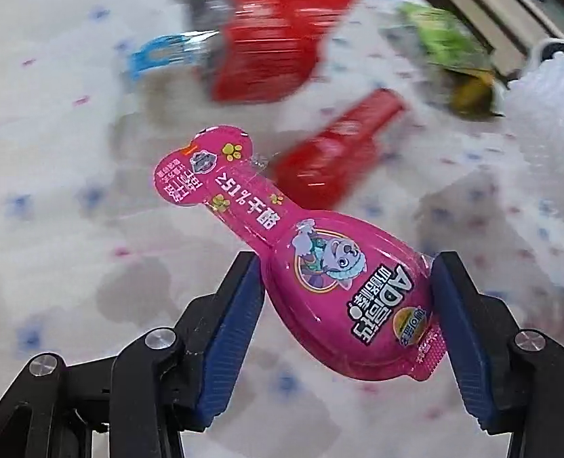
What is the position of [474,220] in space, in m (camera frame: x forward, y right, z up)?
(0.219, 0.108, 0.002)

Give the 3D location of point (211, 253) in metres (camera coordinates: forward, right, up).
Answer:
(0.181, -0.031, -0.011)

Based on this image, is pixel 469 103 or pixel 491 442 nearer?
pixel 491 442

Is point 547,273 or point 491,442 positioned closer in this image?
point 491,442

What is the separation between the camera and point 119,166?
0.191 m

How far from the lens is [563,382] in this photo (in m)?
0.060

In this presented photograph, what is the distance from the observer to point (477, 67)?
0.806 feet

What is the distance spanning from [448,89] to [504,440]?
0.225 m

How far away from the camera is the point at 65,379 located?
76 millimetres

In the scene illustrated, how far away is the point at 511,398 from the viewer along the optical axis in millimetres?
63

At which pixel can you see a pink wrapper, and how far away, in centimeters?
(325, 259), 11.1 centimeters

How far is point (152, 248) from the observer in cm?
17.6

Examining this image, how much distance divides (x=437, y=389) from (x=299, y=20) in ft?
0.555

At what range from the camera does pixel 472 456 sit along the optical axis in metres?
0.152

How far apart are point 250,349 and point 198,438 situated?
4.3cm

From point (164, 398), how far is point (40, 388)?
2.6 centimetres

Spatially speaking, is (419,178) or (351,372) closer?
(351,372)

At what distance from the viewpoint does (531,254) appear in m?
0.214
